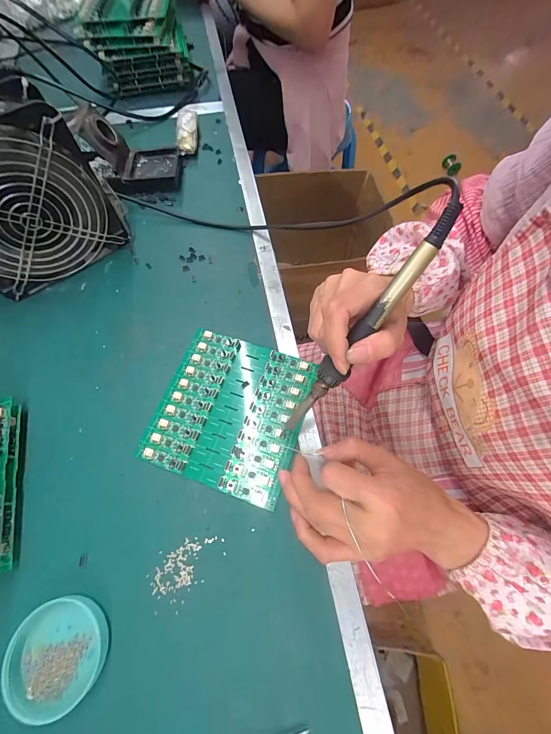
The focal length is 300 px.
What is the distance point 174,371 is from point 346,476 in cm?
19.5

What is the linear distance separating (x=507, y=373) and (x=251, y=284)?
0.853ft

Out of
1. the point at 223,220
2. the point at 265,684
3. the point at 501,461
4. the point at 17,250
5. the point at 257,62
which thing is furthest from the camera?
the point at 257,62

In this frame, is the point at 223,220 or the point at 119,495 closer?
the point at 119,495

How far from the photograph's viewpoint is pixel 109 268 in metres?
0.364

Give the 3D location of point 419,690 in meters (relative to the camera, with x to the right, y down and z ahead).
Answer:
(0.369, 0.828, 0.775)

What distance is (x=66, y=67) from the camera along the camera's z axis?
466 millimetres

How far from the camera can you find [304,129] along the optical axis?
3.017ft

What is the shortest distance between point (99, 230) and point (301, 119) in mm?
844

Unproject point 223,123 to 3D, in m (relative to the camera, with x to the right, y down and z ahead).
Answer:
(-0.084, -0.389, 0.483)

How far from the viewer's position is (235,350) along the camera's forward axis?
31.2 centimetres

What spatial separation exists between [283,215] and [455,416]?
0.937 meters

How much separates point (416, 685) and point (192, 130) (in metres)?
1.301

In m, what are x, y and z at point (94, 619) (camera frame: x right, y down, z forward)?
(-0.136, 0.190, 0.228)

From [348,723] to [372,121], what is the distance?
2.502m

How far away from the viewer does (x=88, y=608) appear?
230mm

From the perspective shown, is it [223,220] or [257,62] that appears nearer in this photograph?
[223,220]

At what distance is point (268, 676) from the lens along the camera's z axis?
212 millimetres

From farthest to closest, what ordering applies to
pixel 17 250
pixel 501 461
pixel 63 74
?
pixel 63 74, pixel 17 250, pixel 501 461

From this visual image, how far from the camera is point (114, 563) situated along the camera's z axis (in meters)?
0.241

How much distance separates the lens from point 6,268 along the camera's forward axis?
31.1cm

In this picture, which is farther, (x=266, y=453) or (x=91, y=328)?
(x=91, y=328)

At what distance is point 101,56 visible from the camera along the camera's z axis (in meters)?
0.453
